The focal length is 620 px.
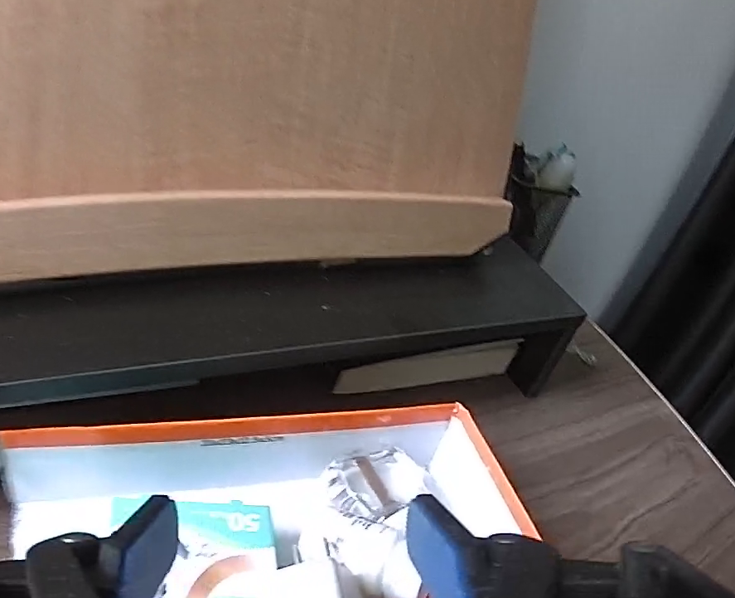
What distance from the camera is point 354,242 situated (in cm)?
34.0

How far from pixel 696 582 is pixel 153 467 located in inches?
9.39

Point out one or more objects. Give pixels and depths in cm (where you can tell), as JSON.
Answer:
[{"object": "clear glass knob", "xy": [368, 481]}, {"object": "tilted wooden board", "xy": [173, 32], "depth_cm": 25.8}, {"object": "green printed card", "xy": [231, 522], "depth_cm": 24.2}, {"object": "orange-rimmed white box", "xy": [231, 425], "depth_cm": 26.9}, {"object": "black desk riser", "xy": [132, 331], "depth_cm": 25.8}]

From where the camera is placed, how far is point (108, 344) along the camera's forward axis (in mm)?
248

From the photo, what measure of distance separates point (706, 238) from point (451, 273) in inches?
21.53

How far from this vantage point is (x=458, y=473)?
31.9cm

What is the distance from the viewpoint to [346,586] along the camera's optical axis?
8.39 inches

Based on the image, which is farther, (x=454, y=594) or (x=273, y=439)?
(x=273, y=439)

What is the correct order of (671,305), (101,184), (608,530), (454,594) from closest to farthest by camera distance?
(454,594) → (101,184) → (608,530) → (671,305)

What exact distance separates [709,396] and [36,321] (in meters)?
0.814

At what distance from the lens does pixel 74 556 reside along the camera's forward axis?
8.6cm

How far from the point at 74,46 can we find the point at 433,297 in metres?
0.231

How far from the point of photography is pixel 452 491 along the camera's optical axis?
1.056ft

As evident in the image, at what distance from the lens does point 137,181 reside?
275 millimetres

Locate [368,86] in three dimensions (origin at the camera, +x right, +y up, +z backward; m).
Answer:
(0.002, 0.115, -0.322)

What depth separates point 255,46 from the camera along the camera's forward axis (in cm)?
28.1

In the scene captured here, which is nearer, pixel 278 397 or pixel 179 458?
pixel 179 458

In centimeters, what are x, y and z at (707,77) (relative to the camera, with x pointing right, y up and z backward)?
(44.4, 29.3, -67.6)
